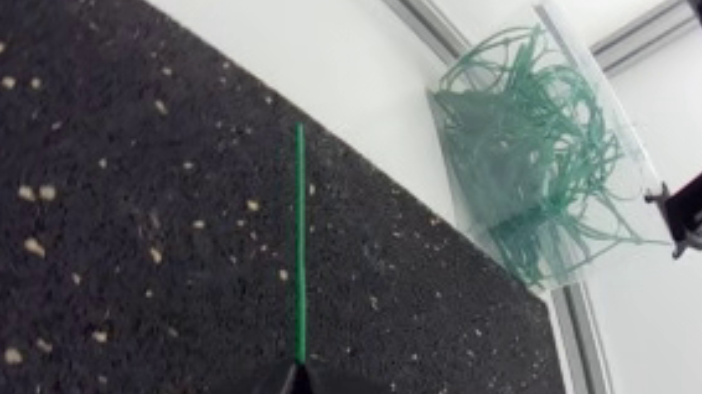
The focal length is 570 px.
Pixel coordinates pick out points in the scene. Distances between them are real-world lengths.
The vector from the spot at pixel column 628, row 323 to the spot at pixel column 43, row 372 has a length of 647mm.
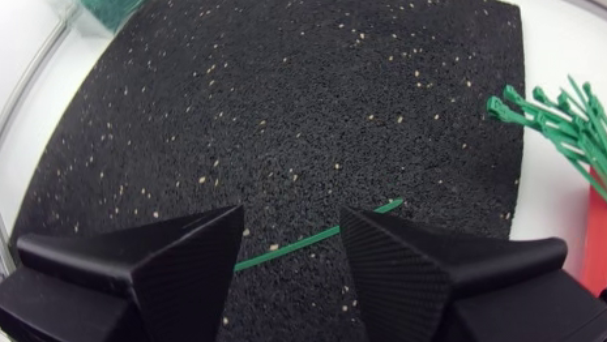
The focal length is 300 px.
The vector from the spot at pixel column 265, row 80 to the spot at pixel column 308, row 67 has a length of 45mm.
